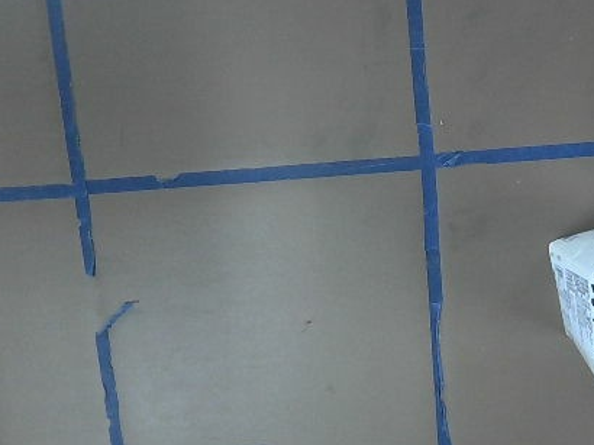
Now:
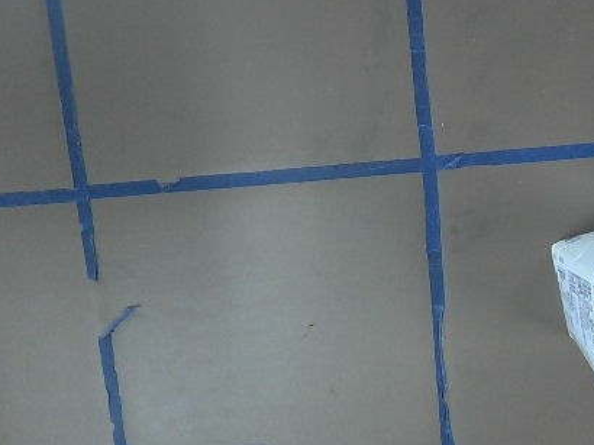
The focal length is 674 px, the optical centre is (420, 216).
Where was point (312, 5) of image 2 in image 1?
[312, 2]
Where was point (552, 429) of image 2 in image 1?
[549, 427]
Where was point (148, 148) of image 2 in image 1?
[147, 144]
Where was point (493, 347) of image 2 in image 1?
[490, 345]
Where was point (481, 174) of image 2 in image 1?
[480, 172]
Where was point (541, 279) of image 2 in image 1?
[538, 277]
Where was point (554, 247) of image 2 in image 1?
[551, 245]
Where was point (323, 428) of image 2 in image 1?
[320, 425]
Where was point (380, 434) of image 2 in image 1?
[377, 431]
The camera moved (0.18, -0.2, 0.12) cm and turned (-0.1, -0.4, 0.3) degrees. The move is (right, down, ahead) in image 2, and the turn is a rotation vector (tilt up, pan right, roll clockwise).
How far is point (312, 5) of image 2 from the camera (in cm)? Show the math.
In image 1: (312, 2)
Lens distortion: small
Without the rotation = (312, 2) rotated by (0.1, 0.4, -0.3) degrees = (316, 1)
Shift in x = 316 − 312 = 4 px, too small to triangulate
Estimated depth ≈ 45.2 cm
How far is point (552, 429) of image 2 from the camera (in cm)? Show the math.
In image 1: (549, 427)
Lens distortion: small
Without the rotation = (549, 427) rotated by (0.1, 0.4, -0.3) degrees = (555, 425)
Shift in y = 425 − 429 = -4 px, too small to triangulate
Estimated depth ≈ 49.8 cm
